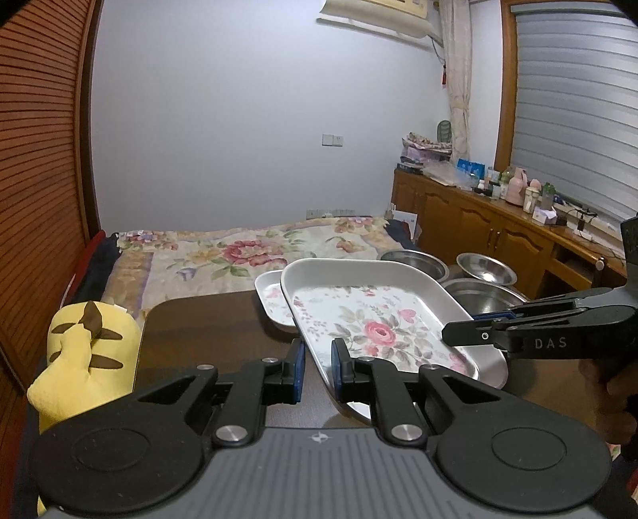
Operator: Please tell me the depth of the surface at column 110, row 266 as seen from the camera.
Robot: Its depth is about 0.95 m.
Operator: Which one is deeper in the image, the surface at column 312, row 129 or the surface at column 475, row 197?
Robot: The surface at column 312, row 129 is deeper.
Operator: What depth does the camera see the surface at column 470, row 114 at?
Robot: It's 1.91 m away.
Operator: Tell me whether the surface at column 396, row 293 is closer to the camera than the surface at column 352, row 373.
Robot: no
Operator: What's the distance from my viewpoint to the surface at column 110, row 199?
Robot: About 1.74 m.
